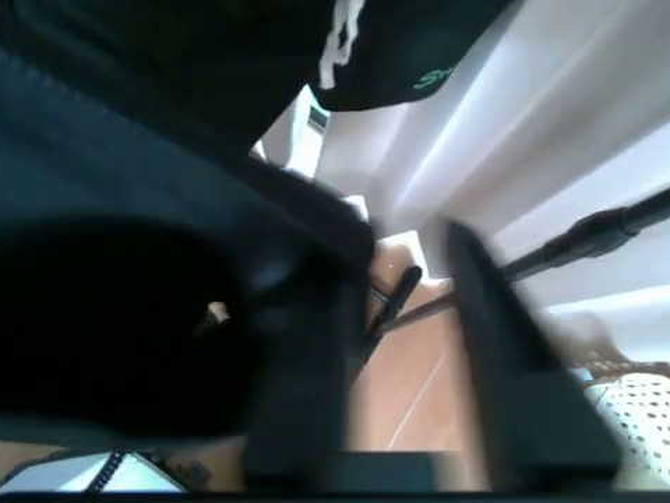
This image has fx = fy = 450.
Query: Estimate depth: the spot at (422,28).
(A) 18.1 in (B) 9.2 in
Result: (A)
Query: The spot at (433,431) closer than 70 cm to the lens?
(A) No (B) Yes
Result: (A)
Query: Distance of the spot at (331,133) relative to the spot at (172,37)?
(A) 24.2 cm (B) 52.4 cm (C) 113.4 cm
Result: (B)
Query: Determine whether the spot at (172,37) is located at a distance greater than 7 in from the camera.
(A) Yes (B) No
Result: (A)
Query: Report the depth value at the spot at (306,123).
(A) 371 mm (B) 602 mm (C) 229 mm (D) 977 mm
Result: (D)
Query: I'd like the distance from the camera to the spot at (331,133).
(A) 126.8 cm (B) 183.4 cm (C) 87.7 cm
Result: (C)
